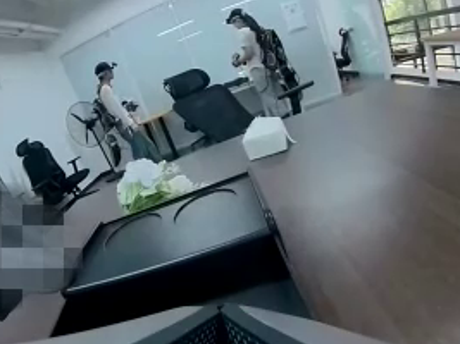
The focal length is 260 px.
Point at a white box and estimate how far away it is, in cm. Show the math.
Pixel: (266, 138)
Edges: (241, 143), (286, 130)
Size in pixels = sqrt((286 - 241)^2 + (143 - 130)^2) = 47 px
Real size ≈ 10.4 cm
Distance = focal length * real size / size in pixels = 260 * 10.4 / 47 = 57.5 cm
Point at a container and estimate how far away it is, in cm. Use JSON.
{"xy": [174, 241], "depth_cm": 27.0}
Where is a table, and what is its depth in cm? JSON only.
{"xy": [447, 212], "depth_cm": 23.9}
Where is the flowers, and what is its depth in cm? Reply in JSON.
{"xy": [152, 188], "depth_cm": 45.5}
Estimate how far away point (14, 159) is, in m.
2.763
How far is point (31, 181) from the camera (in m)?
2.865
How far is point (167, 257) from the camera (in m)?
0.249
